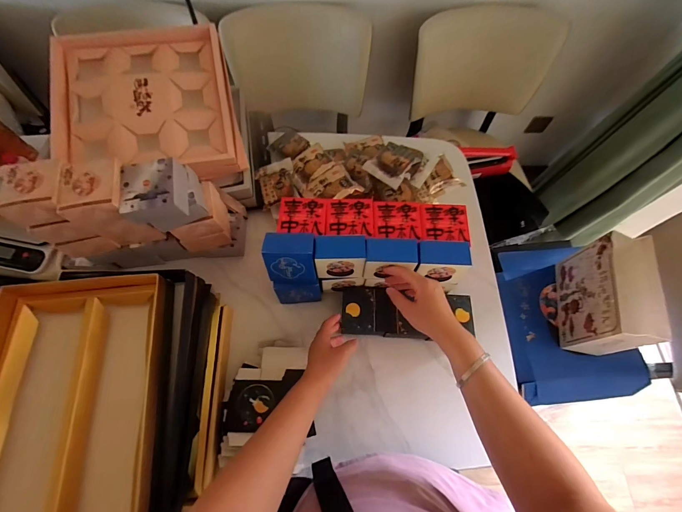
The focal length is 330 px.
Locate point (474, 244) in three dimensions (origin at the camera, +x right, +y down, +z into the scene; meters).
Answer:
(0.302, -0.026, 0.734)

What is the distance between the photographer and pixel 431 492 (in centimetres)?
40.9

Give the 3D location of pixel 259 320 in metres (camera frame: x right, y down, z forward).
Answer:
(-0.172, 0.135, 0.684)

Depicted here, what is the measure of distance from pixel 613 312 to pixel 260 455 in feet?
2.617

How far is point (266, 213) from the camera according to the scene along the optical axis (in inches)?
29.46

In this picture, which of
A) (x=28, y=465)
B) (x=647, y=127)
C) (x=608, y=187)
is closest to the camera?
(x=28, y=465)

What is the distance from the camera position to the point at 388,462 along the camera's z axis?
0.486m

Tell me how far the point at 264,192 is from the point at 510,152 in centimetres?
84.4

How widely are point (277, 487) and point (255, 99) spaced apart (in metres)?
1.112

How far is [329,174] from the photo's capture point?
0.717 m

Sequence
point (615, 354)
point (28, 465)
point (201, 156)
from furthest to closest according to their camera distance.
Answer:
point (615, 354), point (201, 156), point (28, 465)

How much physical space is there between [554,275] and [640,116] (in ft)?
1.985

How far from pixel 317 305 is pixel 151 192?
36.6cm

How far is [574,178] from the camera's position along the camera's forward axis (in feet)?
4.346

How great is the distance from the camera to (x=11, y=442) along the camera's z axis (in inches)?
17.49

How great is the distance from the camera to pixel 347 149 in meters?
0.799

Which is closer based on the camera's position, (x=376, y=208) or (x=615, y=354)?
(x=376, y=208)

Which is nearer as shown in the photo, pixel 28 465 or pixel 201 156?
pixel 28 465

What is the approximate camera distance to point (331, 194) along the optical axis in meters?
0.712

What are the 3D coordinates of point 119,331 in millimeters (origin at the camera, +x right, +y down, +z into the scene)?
(-354, 121, 521)

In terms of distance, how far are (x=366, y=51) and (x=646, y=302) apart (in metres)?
0.972

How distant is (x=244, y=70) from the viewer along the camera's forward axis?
105.9 cm

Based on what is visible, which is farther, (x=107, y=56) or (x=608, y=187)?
(x=608, y=187)
